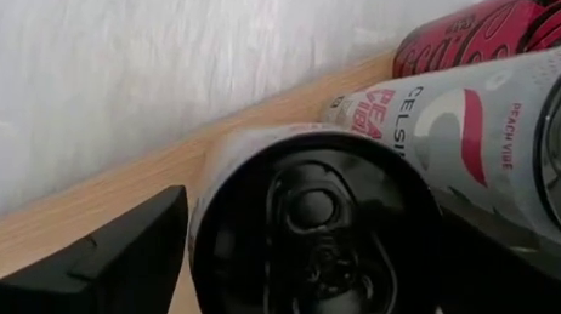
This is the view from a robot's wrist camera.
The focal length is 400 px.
Determine whether the gripper is lined up with the can at pixel x=525, y=143 to a tolerance of 0.042 m.
1: No
2: Yes
1
Check the distance from my fingertips to the canned beverage at pixel x=315, y=227.
0.018 m.
